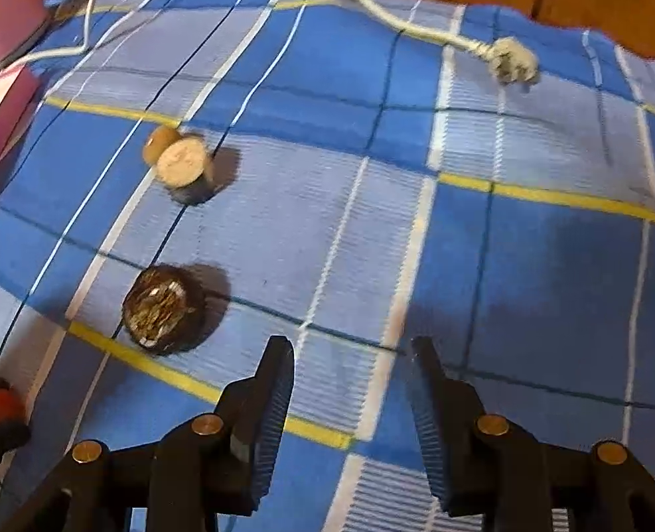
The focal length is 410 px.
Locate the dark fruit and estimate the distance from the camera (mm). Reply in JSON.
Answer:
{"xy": [164, 310], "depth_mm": 179}

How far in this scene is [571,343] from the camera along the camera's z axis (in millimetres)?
180

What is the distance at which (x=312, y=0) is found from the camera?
0.310 m

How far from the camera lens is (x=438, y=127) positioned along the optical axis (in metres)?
0.241

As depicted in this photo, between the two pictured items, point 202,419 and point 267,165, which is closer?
point 202,419

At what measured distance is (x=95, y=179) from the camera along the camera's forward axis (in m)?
0.247

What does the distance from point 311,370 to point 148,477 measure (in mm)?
119

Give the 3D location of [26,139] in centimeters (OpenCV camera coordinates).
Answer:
(-26.3, -10.3, 27.2)

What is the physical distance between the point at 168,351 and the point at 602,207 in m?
0.242

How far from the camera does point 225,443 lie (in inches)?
3.03

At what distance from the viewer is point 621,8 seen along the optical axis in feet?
0.861

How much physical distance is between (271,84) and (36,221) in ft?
0.652

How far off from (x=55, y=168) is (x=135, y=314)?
167mm

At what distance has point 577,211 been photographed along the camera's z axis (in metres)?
0.200

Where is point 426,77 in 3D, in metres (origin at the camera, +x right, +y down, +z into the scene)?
(0.066, -0.127, 0.249)

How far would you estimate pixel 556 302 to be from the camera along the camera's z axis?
19.0cm

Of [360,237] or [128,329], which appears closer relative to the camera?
[128,329]

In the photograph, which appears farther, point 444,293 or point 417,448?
point 444,293
